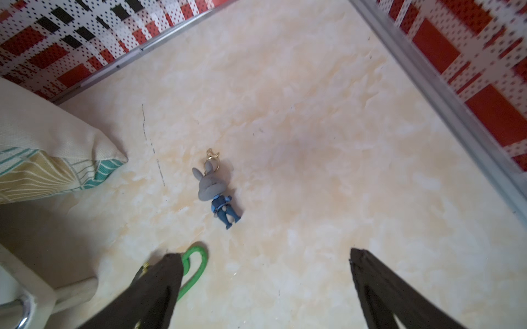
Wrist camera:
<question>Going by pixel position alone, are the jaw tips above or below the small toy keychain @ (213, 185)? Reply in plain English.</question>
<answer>The jaw tips appear below the small toy keychain @ (213, 185) in the camera image.</answer>
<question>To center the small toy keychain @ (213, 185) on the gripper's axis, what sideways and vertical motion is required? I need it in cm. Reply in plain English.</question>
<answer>Aligning the claw with the small toy keychain @ (213, 185) in the gripper's frame takes 6.2 cm to the left and 3.1 cm down.</answer>
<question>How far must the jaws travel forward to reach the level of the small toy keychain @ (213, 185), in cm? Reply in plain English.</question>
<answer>Along the gripper's pointing direction, the small toy keychain @ (213, 185) lies ahead of the fingertips by 11.7 cm.</answer>
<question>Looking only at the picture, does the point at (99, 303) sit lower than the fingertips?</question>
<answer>Yes.</answer>
